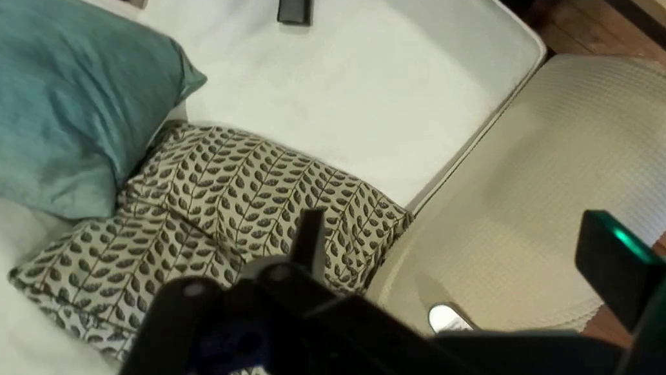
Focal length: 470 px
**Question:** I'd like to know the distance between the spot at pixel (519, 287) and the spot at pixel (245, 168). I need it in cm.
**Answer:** 42.6 cm

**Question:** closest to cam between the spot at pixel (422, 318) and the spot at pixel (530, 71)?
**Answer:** the spot at pixel (422, 318)

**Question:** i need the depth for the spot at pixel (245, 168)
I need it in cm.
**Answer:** 73.5 cm

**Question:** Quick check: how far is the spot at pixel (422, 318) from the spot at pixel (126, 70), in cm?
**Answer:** 58.7 cm

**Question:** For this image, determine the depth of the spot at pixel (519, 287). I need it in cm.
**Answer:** 56.4 cm

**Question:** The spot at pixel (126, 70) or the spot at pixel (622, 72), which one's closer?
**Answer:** the spot at pixel (622, 72)

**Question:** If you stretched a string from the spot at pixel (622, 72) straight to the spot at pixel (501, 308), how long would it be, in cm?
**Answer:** 32.5 cm

